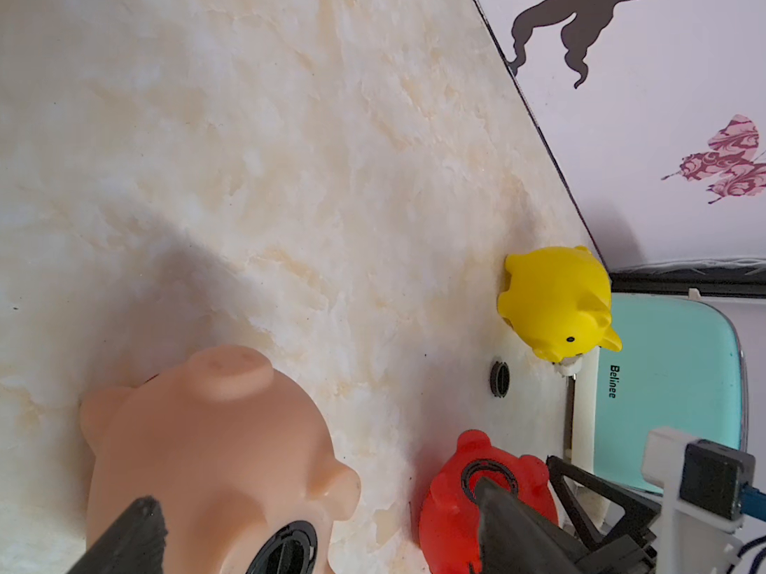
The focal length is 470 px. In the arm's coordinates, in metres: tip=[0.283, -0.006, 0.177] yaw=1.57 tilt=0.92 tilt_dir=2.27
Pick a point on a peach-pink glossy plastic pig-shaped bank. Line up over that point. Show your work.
Peach-pink glossy plastic pig-shaped bank: pixel (215, 439)
Where the gripper would land: (57, 398)
Gap right in the picture: about 0.027 m
Gap up in the picture: about -0.005 m
Picture right, in the arm's axes = (cos(yaw), sin(yaw)) = (cos(1.57), sin(1.57)) = (0.001, 1.000)
Picture up, in the arm's axes = (-sin(yaw), cos(yaw)) = (-1.000, 0.001)
Move = gap right * picture right + gap up * picture up = 0.027 * (0.001, 1.000) + (-0.005) * (-1.000, 0.001) = (0.005, 0.027) m
New position = tip + move = (0.283, -0.006) + (0.005, 0.027) = (0.288, 0.021) m
Length of the move = sqrt(0.005^2 + 0.027^2) = 0.027 m
Lined up already (within 0.02 m)? 0.027 >= 0.02, so no
